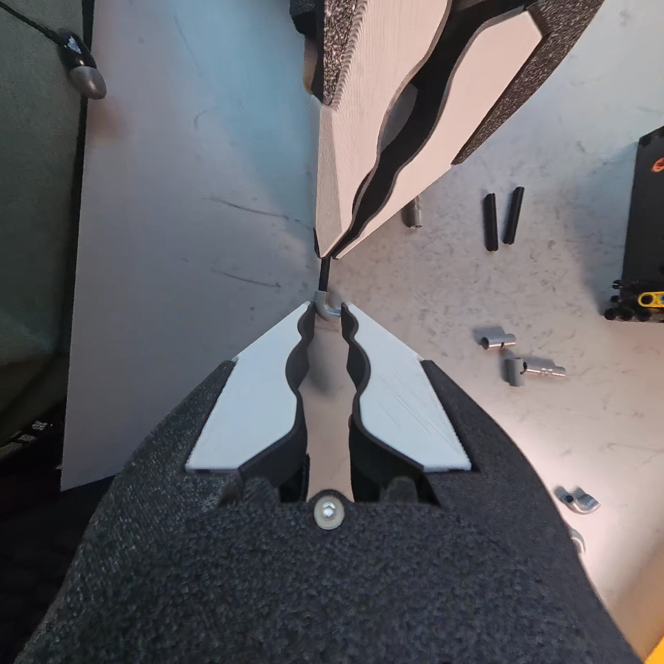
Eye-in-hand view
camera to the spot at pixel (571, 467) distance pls 17.5 centimeters
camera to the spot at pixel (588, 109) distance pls 15.7 centimeters
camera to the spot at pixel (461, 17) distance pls 8.7 centimeters
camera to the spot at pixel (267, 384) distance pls 8.5 centimeters
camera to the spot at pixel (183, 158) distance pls 14.6 centimeters
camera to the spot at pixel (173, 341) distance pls 15.3 centimeters
